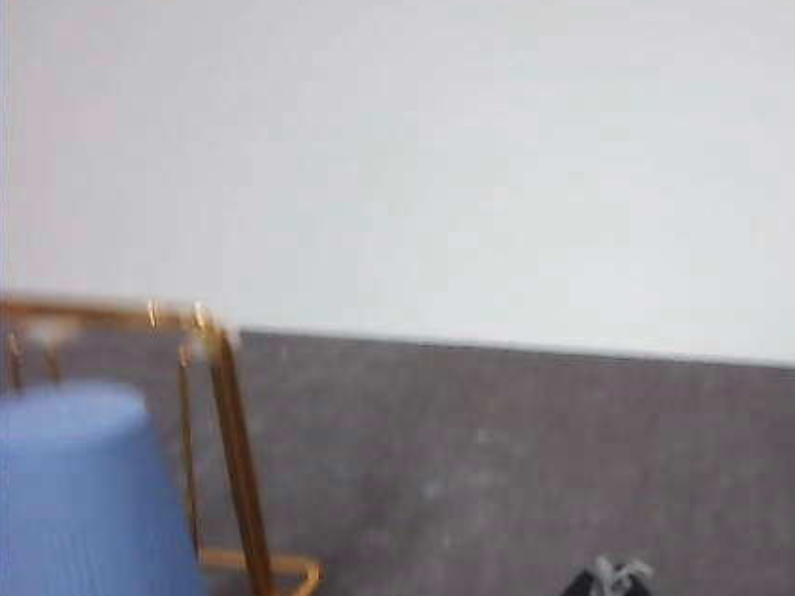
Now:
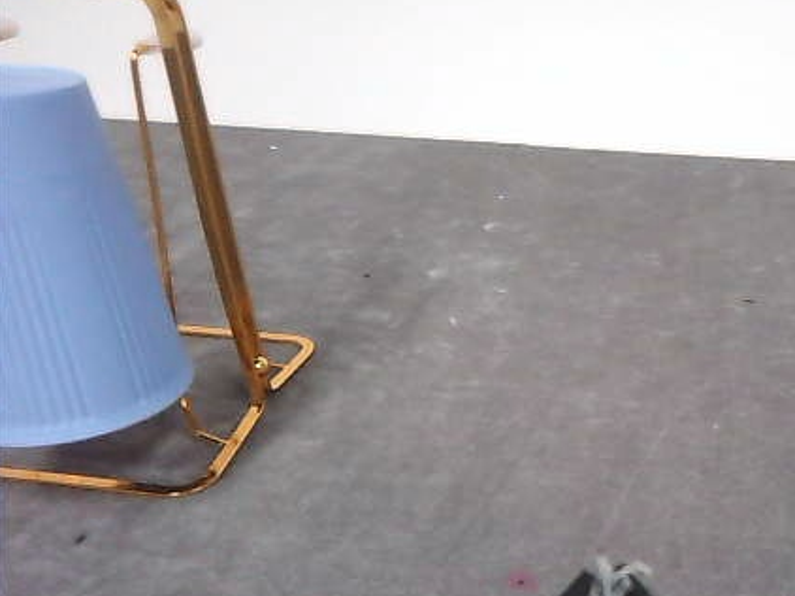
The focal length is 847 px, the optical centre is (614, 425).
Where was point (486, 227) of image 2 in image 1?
[479, 439]
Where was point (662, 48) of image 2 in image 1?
[638, 267]
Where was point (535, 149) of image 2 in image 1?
[524, 352]
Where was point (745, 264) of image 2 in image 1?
[712, 477]
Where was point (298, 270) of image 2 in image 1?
[306, 489]
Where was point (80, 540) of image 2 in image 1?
out of view
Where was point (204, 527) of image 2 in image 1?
out of view
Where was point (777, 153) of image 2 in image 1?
[743, 355]
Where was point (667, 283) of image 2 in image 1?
[642, 499]
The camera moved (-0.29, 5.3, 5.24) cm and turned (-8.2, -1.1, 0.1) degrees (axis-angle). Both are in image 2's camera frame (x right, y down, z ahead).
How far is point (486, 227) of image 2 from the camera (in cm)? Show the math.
Match in image 1: (479, 439)
Lens distortion: small
With the camera's turn undone = (479, 439) rotated by (8.2, 1.1, -0.1) degrees = (495, 318)
Disparity in y = 318 - 227 = 91 px
Pixels from centre = 318 - 425 = -107 px
Depth = (focal length · move down - pixels from centre · move ahead) / disparity = (847 · 5.3 - (-107) · 5.24) / 91 = (4489.1 - (-560.68)) / 91 = 5049.78 / 91 = 55.5 cm
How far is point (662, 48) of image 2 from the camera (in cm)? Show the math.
Match in image 1: (638, 267)
Lens distortion: small
With the camera's turn undone = (638, 267) rotated by (8.2, 1.1, -0.1) degrees = (655, 137)
Disparity in y = 137 - 48 = 89 px
Pixels from centre = 137 - 425 = -288 px
Depth = (focal length · move down - pixels from centre · move ahead) / disparity = (847 · 5.3 - (-288) · 5.24) / 89 = (4489.1 - (-1509.12)) / 89 = 5998.22 / 89 = 67.4 cm
